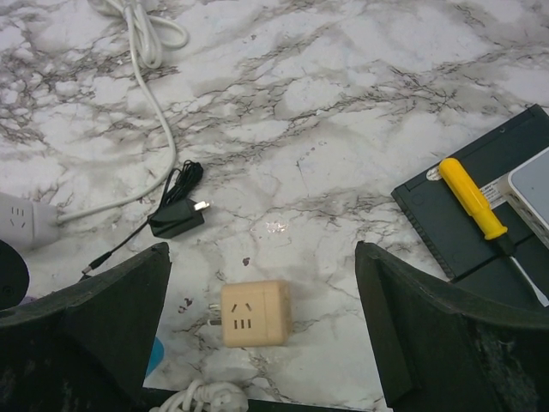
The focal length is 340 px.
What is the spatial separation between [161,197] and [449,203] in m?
0.30

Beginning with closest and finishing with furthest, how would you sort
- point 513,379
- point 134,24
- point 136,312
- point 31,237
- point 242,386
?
point 513,379
point 136,312
point 242,386
point 31,237
point 134,24

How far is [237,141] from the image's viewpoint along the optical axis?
0.40 m

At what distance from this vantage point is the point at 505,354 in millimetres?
60

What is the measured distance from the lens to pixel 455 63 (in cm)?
36.6

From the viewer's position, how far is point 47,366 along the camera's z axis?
7.3 centimetres

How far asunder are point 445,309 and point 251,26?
0.43m

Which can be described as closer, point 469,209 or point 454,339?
point 454,339

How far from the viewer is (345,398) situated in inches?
12.87

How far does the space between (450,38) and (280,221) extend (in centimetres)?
28.0

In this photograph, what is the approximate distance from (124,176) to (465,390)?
0.42 m

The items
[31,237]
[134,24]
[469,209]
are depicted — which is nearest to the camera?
[469,209]

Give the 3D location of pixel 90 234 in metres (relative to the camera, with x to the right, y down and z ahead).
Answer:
(-0.229, 0.032, 0.409)

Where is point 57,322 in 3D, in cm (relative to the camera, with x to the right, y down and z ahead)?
(-5.0, 2.6, 7.6)

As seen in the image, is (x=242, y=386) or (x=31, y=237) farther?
(x=31, y=237)

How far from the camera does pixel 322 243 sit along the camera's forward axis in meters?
0.36

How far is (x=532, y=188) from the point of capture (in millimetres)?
287

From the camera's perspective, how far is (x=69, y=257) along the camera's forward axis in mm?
409

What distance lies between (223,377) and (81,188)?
0.29 meters

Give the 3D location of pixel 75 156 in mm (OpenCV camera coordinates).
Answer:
(-262, -67, 434)

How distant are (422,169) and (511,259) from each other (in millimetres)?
118

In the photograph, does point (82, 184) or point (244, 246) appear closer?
point (244, 246)

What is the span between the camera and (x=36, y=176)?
44.0cm
